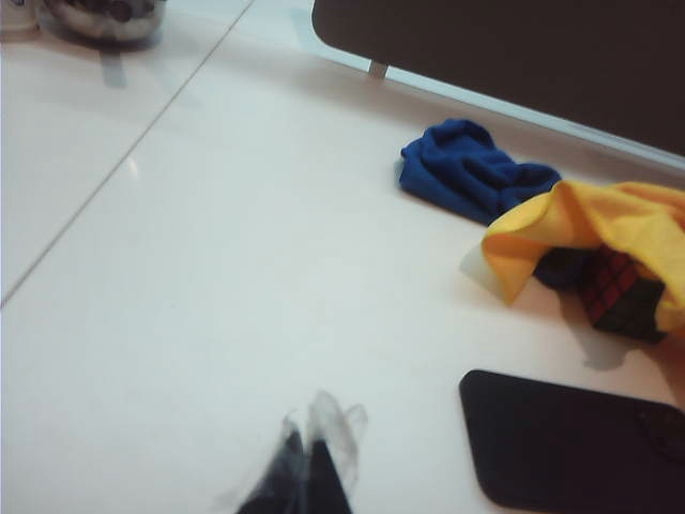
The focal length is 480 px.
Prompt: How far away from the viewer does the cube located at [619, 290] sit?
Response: 36.6 cm.

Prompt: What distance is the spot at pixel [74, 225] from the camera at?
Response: 31.2 cm.

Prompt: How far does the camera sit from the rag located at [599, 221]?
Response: 35.8 cm.

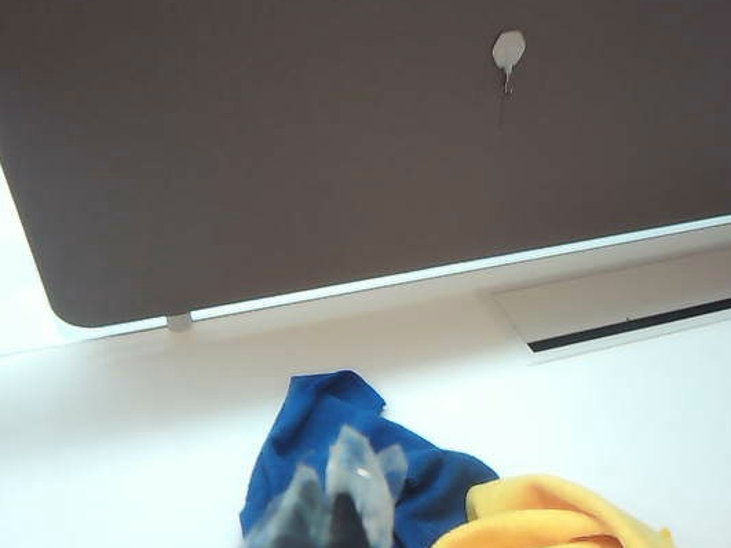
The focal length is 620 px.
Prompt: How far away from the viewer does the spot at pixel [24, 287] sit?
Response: 65.9 cm.

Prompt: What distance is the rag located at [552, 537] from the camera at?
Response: 36.2 cm.

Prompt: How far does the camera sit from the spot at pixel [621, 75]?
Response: 58.7 cm.

